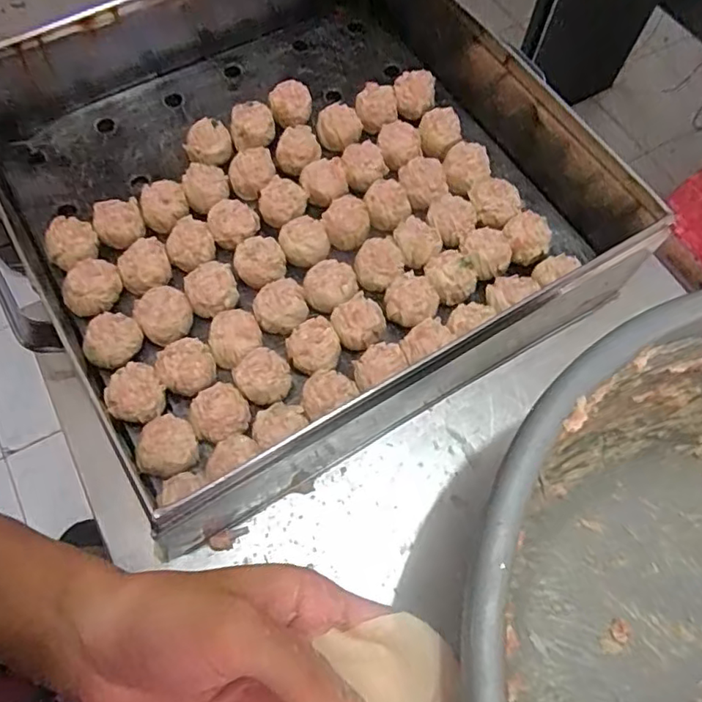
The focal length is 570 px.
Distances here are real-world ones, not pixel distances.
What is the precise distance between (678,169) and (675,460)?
145.4 centimetres

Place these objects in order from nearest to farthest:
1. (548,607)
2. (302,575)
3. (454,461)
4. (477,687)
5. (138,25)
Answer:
(477,687), (302,575), (548,607), (454,461), (138,25)

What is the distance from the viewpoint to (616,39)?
1.361 metres

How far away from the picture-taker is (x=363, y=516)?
1.314ft

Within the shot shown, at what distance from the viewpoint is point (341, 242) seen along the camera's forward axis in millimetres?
462

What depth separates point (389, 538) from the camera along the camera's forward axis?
0.394m

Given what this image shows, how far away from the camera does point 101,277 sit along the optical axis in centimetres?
42.0

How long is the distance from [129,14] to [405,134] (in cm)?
24.3

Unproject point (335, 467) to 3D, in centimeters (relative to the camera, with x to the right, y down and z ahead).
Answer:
(-1.2, 8.3, 41.0)

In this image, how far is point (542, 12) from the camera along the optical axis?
1390 millimetres

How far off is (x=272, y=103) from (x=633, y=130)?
1.430 metres

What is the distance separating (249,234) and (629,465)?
1.093 feet

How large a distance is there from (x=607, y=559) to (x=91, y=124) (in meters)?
0.541

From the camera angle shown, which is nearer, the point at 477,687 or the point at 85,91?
the point at 477,687

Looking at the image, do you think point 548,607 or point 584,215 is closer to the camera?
point 548,607

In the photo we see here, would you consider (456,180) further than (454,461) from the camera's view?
Yes

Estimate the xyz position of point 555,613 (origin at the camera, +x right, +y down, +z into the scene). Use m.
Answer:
(0.133, 0.172, 0.379)

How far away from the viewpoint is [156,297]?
41.2 centimetres

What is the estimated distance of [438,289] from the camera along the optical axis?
0.438m

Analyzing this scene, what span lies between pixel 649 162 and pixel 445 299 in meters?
1.462

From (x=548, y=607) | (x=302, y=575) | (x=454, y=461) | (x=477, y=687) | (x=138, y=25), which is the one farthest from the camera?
(x=138, y=25)

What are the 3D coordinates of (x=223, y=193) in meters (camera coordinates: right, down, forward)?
(-0.107, -0.132, 0.471)

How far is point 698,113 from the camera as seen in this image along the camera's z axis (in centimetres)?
148.6
